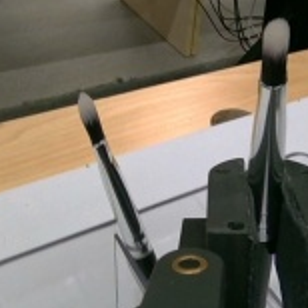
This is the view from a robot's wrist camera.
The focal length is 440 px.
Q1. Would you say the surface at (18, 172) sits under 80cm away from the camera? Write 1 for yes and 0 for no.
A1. 1

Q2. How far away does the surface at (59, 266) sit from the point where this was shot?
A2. about 13.6cm

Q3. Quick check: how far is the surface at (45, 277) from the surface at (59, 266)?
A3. about 0.5cm

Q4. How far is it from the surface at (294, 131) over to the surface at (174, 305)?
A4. about 31.2cm

